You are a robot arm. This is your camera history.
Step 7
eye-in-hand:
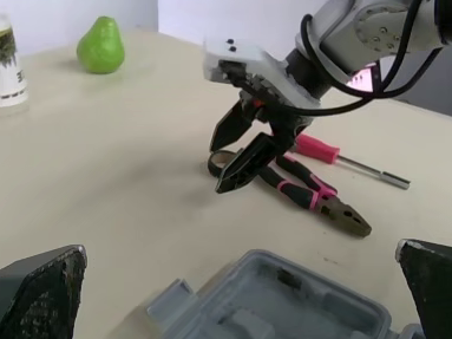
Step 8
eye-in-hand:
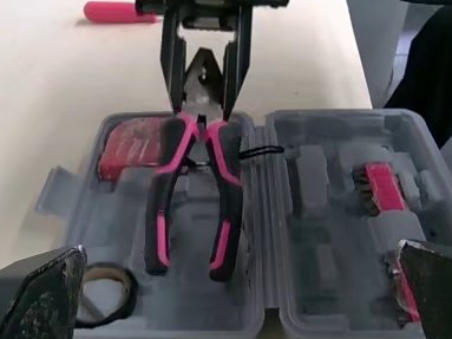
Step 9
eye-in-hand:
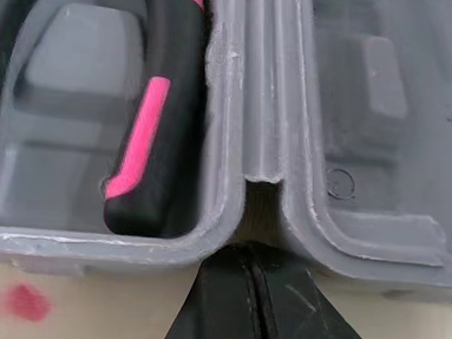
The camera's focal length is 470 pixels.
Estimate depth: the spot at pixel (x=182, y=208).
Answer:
Roughly 9cm.
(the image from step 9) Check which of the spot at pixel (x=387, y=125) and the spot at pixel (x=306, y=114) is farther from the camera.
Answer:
The spot at pixel (x=387, y=125).
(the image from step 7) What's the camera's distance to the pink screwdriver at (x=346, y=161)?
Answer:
Roughly 57cm.
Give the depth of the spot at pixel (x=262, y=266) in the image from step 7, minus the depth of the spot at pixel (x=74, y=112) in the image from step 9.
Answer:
27cm.
